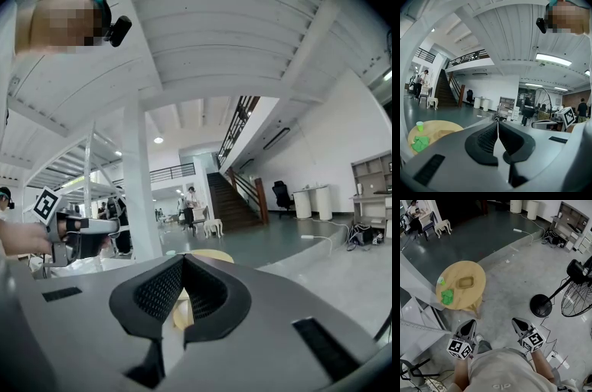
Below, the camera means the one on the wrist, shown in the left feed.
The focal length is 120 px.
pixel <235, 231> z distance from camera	2.84 metres.
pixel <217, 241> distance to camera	2.35 metres.
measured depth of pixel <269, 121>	2.01 metres.
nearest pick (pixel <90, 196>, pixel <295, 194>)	Pixel <90, 196>.
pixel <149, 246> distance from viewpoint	1.04 metres.
